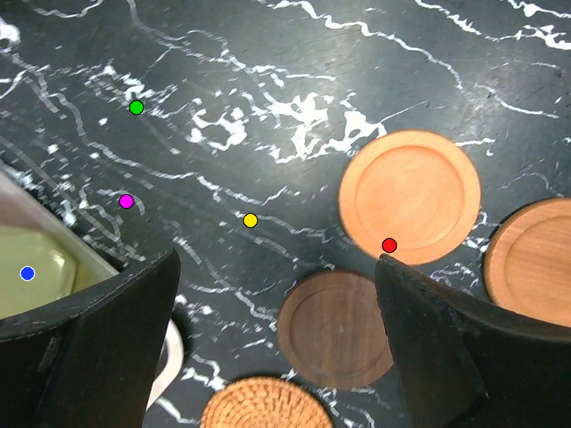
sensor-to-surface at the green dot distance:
25.4 centimeters
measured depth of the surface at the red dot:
23.5 centimeters
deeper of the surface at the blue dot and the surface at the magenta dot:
The surface at the magenta dot
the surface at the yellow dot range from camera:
25.3 centimeters
